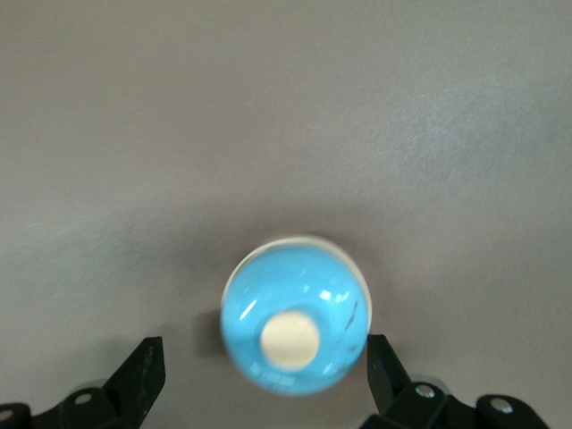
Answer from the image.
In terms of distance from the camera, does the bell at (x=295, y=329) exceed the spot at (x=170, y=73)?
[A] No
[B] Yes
[A]
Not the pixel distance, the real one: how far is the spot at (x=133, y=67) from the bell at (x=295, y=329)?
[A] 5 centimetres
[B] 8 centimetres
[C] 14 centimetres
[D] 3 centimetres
[C]
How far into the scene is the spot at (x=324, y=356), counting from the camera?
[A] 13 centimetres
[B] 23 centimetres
[A]
